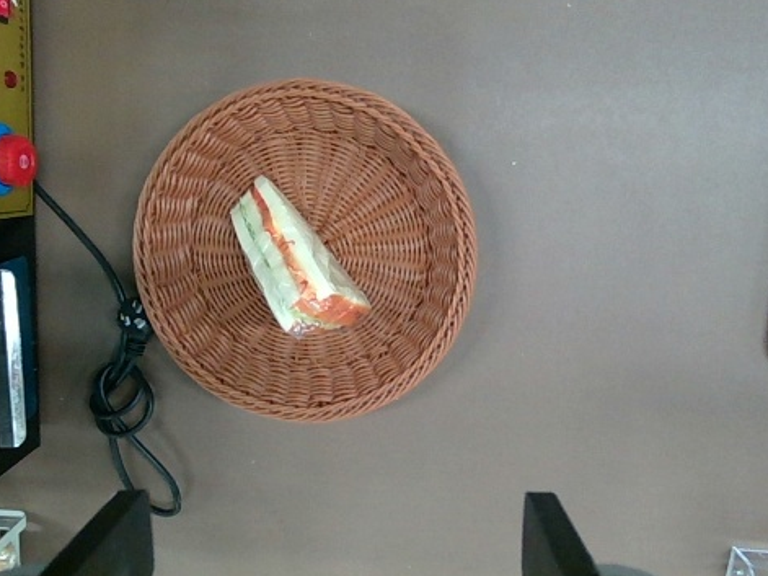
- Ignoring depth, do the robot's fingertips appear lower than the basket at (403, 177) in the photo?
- Yes.
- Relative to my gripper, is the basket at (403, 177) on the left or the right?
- That's right.
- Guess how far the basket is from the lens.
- It's 56.1 centimetres away.
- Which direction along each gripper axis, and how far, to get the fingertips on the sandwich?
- Approximately 5.8 centimetres to the left, 2.6 centimetres up and 33.4 centimetres forward.
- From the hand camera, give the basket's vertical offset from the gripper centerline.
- Looks like 9.2 centimetres up.
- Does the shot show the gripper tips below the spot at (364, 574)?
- No.
